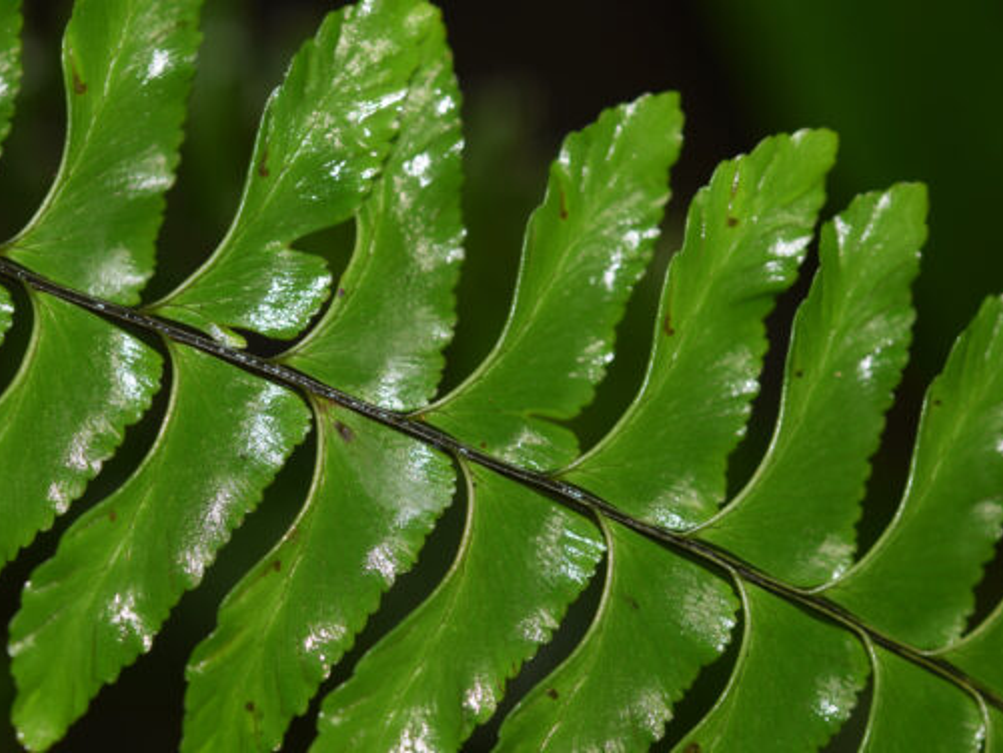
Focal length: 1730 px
- Can u tell how long the green leaflet at x=711, y=335 is
Tell me briefly.
- Roughly 0.9 in at its longest.
- What's the depth to the green leaflet at x=711, y=335? Tell me briefly.
- I'd say 4.0 in.
